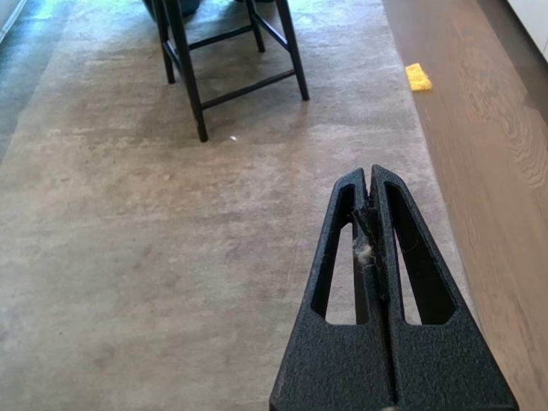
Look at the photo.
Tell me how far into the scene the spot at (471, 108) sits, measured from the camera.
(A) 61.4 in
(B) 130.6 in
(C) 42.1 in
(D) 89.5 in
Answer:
(A) 61.4 in
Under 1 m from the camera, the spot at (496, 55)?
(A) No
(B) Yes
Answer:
(A) No
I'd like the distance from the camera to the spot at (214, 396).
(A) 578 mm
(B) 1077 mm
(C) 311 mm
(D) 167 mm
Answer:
(B) 1077 mm
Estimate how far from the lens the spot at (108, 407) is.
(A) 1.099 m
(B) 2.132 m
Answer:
(A) 1.099 m
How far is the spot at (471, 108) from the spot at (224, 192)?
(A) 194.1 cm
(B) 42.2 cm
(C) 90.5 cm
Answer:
(C) 90.5 cm
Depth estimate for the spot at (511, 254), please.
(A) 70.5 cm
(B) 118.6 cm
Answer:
(B) 118.6 cm
